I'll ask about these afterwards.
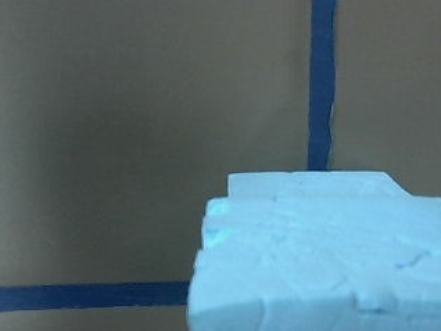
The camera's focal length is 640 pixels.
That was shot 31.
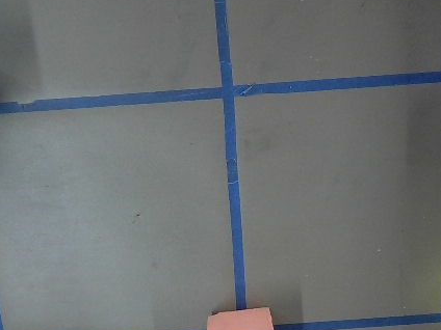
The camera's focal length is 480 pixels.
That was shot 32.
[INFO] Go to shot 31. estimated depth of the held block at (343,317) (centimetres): 12.5
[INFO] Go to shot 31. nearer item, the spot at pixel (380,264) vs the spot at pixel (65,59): spot at pixel (380,264)
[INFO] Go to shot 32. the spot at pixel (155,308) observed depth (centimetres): 47.8
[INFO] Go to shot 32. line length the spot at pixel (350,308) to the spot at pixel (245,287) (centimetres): 10.7
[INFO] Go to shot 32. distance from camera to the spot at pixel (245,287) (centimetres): 47.3
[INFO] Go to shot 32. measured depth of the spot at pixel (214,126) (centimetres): 44.7
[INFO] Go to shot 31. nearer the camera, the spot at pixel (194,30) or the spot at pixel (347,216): spot at pixel (347,216)
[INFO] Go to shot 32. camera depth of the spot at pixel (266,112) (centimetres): 44.5
